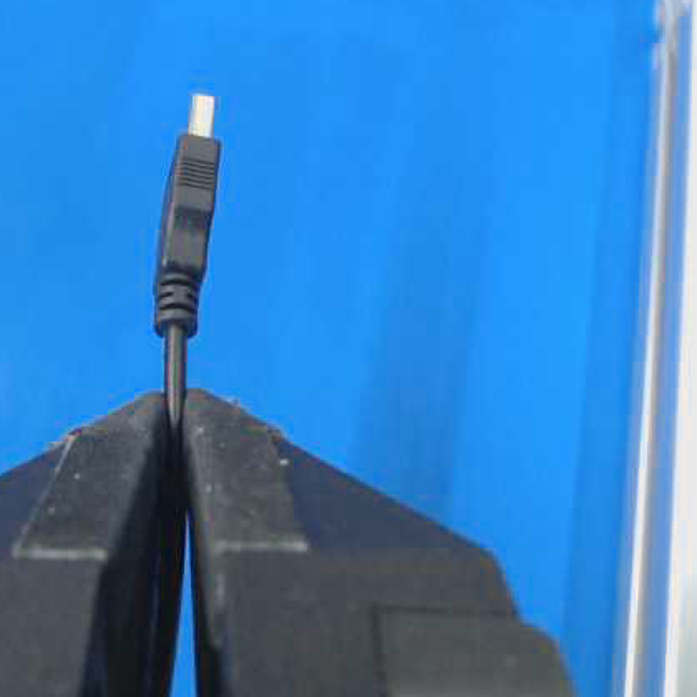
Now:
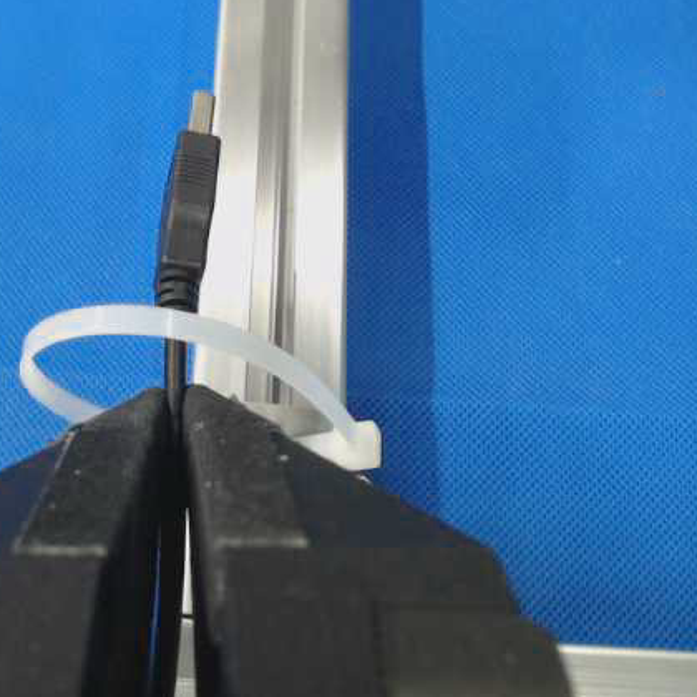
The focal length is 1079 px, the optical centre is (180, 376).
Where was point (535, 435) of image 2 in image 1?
out of view
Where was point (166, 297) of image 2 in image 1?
moved
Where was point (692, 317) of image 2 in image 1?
out of view
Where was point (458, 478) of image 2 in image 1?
out of view
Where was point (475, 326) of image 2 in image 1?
out of view
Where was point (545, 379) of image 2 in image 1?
out of view
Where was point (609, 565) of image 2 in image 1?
out of view
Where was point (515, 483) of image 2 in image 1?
out of view
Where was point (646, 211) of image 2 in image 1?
out of view
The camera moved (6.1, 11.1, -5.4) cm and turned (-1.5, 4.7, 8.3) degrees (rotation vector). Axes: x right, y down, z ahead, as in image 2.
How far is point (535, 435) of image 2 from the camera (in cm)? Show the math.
In image 1: out of view, so can't triangulate
Estimated depth ≈ 23.1 cm
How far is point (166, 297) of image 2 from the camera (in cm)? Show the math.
In image 1: it moved, so can't triangulate
Estimated depth ≈ 16.6 cm
